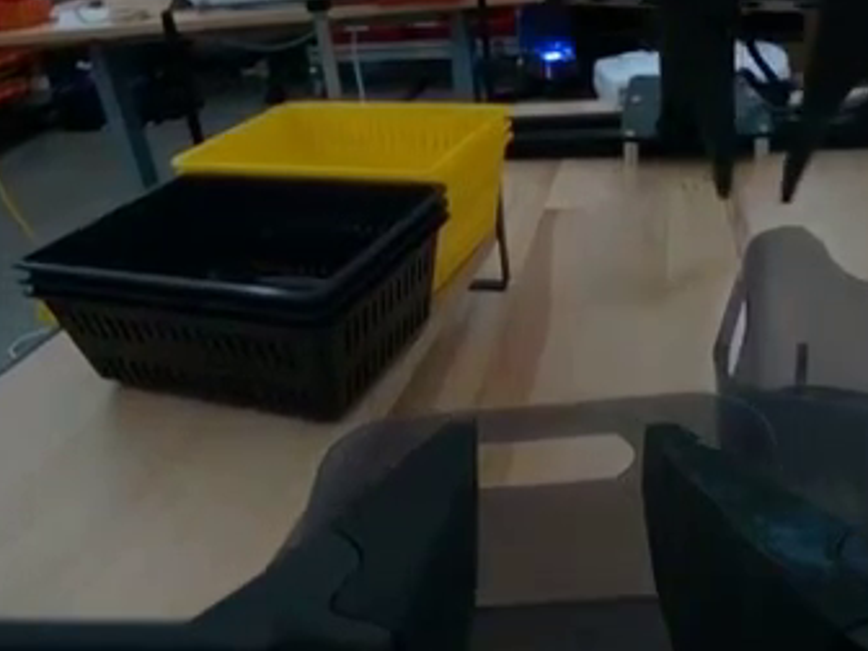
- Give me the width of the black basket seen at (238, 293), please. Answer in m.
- It's about 0.171 metres across.
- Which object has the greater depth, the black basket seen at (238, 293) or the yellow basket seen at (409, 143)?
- Looks like the yellow basket.
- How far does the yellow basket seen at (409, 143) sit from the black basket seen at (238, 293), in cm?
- About 21.7 centimetres apart.
